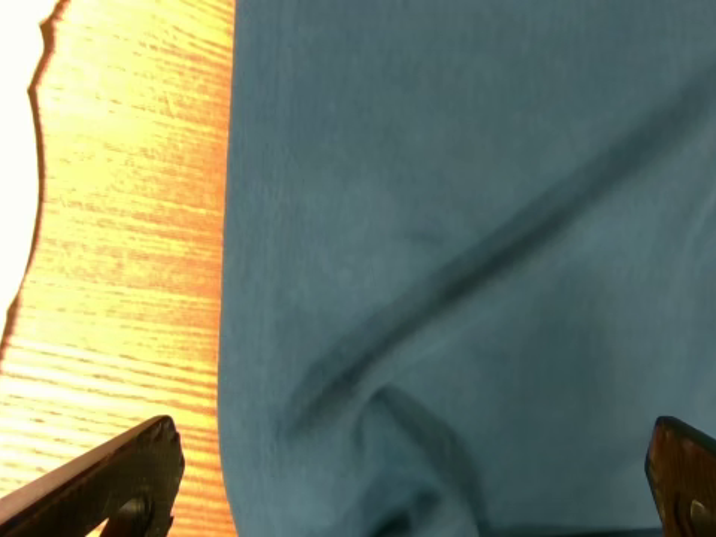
camera depth of the blue cloth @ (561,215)	22.8 cm
the blue cloth offset from gripper (L/R)	right: 6.8 cm
